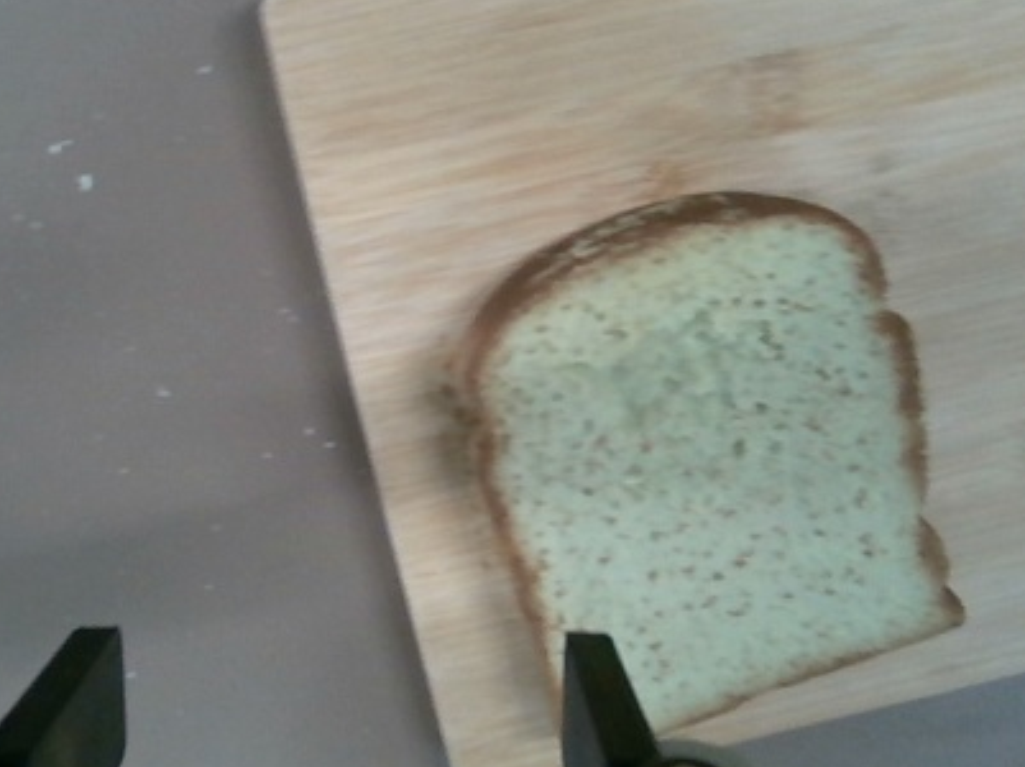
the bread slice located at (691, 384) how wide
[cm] 10.6 cm
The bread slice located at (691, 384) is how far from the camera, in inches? 9.2 in
